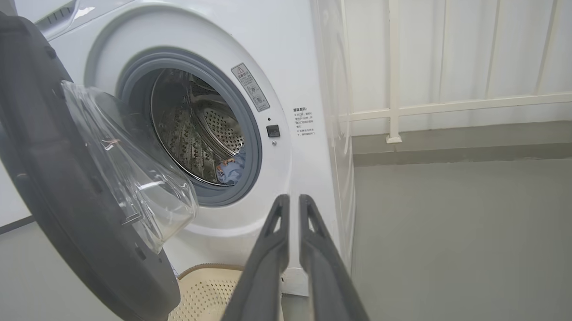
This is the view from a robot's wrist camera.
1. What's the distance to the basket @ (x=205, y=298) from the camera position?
0.611 meters
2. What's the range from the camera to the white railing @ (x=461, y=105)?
1.120 meters
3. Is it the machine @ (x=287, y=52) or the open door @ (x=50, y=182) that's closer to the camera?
the open door
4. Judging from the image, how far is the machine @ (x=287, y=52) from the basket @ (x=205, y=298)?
0.629 meters
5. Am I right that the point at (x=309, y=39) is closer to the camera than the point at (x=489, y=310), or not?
yes
